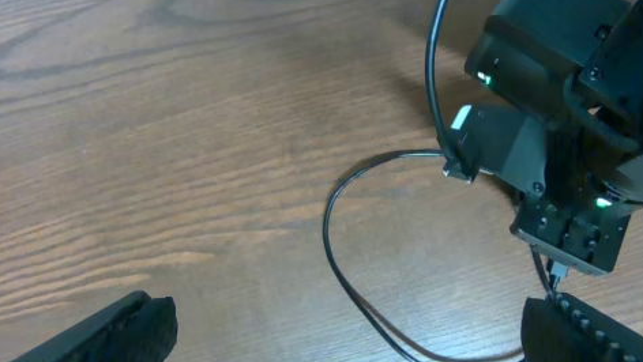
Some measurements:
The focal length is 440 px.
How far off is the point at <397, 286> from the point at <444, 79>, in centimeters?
19.6
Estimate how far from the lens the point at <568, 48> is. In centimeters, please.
18.3
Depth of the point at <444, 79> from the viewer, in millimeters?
408
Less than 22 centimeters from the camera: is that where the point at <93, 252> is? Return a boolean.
false
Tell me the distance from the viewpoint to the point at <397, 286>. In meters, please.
0.386
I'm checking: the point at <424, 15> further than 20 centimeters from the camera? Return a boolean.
true
